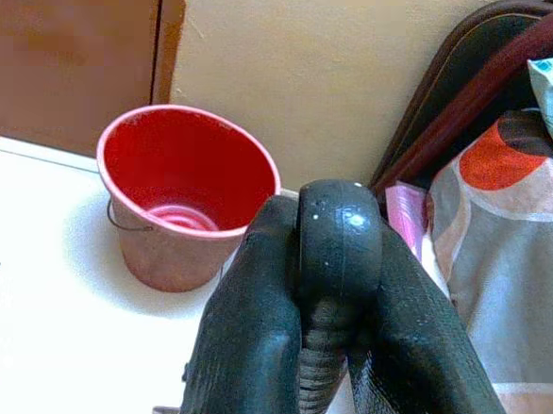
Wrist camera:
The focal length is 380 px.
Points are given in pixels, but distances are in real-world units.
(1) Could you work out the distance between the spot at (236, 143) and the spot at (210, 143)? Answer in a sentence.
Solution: The Euclidean distance from the spot at (236, 143) to the spot at (210, 143) measures 58 mm.
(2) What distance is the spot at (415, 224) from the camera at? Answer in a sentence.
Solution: The range from the camera to the spot at (415, 224) is 679 mm.
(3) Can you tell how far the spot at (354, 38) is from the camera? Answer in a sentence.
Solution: The estimated depth of the spot at (354, 38) from the camera is 665 mm.
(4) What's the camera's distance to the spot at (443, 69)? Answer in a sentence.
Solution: From where the picture was taken, the spot at (443, 69) is about 638 mm away.
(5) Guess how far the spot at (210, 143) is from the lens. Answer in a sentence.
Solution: Seen from the camera, the spot at (210, 143) lies at a depth of 785 mm.
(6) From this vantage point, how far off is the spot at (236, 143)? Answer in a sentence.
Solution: In camera coordinates, the spot at (236, 143) has a depth of 764 mm.
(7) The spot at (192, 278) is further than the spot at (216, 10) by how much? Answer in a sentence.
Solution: The depth offset of the spot at (192, 278) relative to the spot at (216, 10) is 144 mm.
